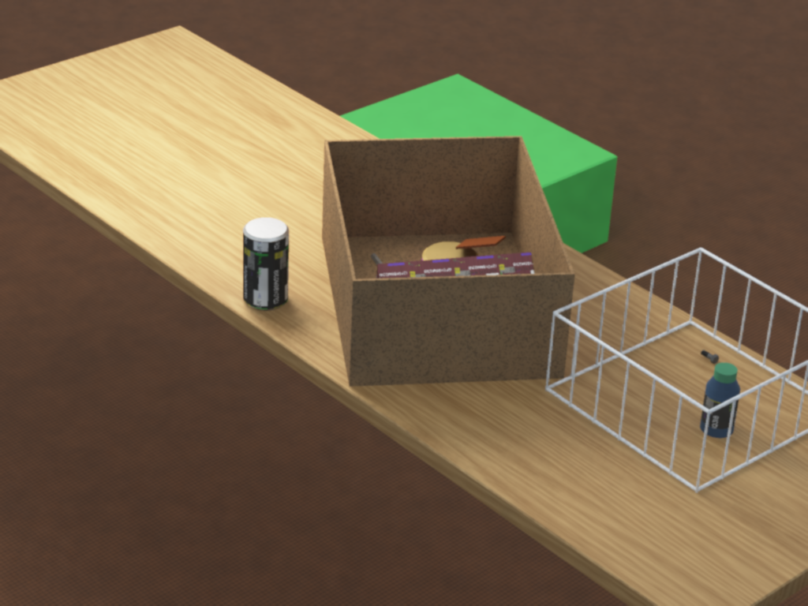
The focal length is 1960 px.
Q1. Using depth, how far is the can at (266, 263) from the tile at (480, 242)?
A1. 0.34 meters.

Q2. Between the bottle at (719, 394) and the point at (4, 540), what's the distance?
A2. 1.59 meters.

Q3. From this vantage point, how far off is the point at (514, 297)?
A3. 2.65 meters.

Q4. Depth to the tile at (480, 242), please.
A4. 2.92 meters.

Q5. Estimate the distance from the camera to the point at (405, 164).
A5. 2.97 meters.

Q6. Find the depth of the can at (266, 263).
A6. 2.80 meters.

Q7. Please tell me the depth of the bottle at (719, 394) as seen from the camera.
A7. 2.59 meters.

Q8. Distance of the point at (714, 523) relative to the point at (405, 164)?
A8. 0.80 meters.

